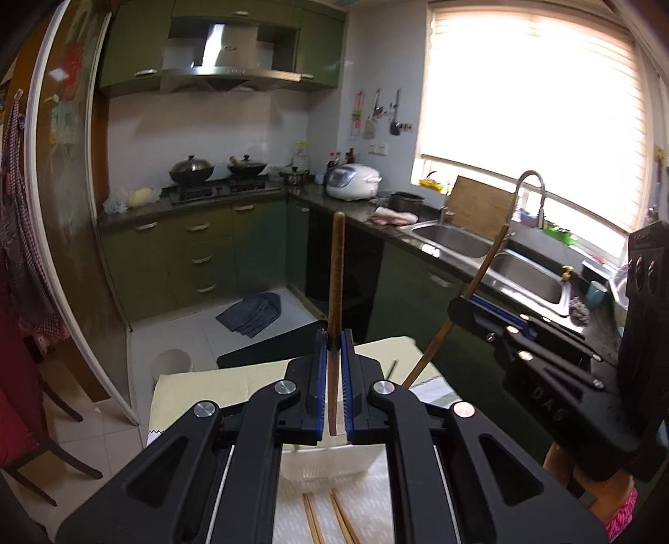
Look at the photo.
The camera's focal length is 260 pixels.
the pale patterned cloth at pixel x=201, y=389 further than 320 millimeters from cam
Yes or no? Yes
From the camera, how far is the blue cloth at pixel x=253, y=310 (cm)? That's 179.1 centimeters.
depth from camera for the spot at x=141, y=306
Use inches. 54.2 inches, roughly.
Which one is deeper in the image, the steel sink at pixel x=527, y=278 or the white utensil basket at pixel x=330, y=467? That would be the steel sink.
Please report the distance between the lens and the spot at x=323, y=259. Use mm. Approximately 1539 millimeters.
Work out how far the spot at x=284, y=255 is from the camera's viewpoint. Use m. Looks like 1.920 meters.
